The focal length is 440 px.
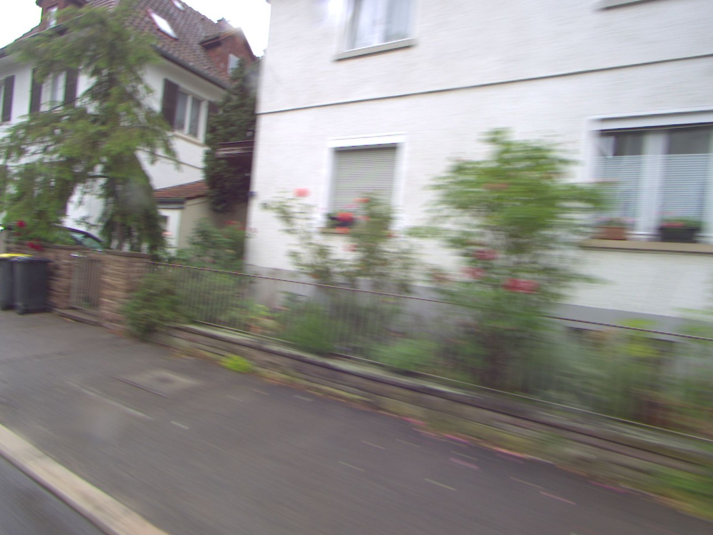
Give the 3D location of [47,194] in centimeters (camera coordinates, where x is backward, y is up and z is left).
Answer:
(-770, 124, 543)

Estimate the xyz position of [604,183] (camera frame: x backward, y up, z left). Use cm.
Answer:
(-332, 60, -185)

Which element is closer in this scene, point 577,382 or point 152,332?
point 577,382

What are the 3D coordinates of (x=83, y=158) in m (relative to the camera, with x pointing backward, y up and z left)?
(-7.69, 1.82, 4.78)

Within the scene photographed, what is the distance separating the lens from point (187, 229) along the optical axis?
12.3 m

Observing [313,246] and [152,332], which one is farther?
[313,246]

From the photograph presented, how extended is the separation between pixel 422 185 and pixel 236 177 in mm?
6186

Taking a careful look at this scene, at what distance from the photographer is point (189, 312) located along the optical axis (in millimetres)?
6116

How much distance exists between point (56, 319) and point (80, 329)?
0.98m

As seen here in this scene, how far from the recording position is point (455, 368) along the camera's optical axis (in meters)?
5.56

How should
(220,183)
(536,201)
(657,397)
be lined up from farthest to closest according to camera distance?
(220,183), (657,397), (536,201)

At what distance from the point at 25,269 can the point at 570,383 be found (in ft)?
26.3

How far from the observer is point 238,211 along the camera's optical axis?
13869 millimetres

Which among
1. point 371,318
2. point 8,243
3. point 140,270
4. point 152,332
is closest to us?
point 371,318

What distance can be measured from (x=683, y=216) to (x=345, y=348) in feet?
15.4

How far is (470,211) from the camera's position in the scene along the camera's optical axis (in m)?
4.61

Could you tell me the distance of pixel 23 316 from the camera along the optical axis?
710 cm

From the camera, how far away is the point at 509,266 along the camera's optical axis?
5587 millimetres

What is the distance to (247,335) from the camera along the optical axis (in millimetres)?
5735

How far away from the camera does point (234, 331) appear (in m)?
5.60

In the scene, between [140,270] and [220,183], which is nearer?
[140,270]

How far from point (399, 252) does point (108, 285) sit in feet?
14.7

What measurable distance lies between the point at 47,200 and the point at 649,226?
9.52m
